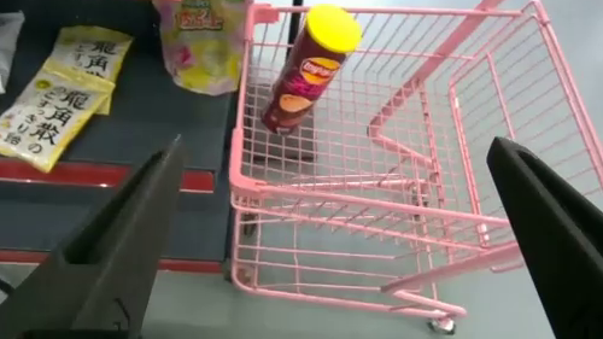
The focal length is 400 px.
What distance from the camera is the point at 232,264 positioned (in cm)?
103.2

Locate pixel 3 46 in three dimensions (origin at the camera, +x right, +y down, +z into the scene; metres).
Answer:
(-0.535, -0.221, 0.715)

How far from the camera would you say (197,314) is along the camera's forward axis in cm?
106.1

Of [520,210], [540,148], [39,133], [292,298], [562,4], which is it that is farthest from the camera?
[562,4]

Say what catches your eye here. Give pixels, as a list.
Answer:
- cart (404, 187)

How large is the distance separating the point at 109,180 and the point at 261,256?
1.798 ft

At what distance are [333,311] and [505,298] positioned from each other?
0.548 metres

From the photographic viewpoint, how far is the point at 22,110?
66.1 cm

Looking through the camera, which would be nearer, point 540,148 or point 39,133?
point 39,133

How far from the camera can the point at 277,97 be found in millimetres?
561

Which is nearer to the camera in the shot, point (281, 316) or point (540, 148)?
point (281, 316)

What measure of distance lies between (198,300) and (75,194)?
42.0 centimetres

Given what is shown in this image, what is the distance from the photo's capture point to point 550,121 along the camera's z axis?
156.6 cm

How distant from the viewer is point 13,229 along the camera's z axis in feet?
3.228

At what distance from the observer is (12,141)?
2.089 feet

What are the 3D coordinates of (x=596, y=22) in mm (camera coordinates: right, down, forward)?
(1483, -742, 1983)

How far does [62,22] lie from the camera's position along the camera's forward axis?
0.765m

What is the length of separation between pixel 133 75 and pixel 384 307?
79.7 cm
